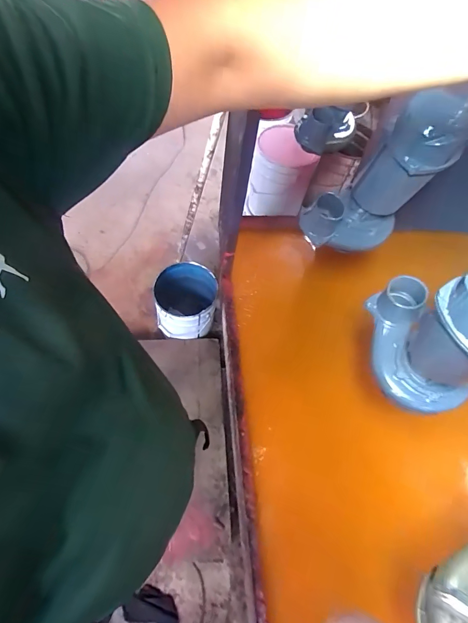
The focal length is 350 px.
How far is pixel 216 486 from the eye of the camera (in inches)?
54.61

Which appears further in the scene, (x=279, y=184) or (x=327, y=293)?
(x=279, y=184)

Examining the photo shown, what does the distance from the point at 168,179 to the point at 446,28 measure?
7.280 feet

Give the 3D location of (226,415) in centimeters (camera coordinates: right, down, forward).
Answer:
(-3.5, 46.4, 155.4)

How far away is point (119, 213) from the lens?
2181 millimetres

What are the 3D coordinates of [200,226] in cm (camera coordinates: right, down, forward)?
(-21.5, -53.6, 215.9)

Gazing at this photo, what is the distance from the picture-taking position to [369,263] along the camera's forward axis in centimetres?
129.3

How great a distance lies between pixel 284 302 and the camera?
1.323 metres

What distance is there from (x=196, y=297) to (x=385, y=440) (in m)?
0.935

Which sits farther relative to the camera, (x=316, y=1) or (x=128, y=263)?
(x=128, y=263)

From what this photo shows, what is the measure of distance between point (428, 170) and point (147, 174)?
6.812 ft

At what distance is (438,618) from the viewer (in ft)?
0.669

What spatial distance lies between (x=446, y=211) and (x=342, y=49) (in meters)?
1.483

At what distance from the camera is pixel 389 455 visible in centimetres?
112.5

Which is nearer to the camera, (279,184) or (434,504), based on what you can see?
(434,504)

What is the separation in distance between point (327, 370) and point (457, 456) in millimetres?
478

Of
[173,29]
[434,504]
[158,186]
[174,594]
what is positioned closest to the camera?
[173,29]

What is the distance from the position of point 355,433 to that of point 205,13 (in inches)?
47.12

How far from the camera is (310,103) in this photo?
1.135 feet

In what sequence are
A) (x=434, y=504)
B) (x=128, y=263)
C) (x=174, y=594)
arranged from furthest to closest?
1. (x=128, y=263)
2. (x=174, y=594)
3. (x=434, y=504)

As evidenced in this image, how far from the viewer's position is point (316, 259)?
136.4 centimetres

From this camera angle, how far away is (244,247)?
1.450 metres

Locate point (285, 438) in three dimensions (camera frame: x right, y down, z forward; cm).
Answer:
(18.1, 44.8, 123.9)
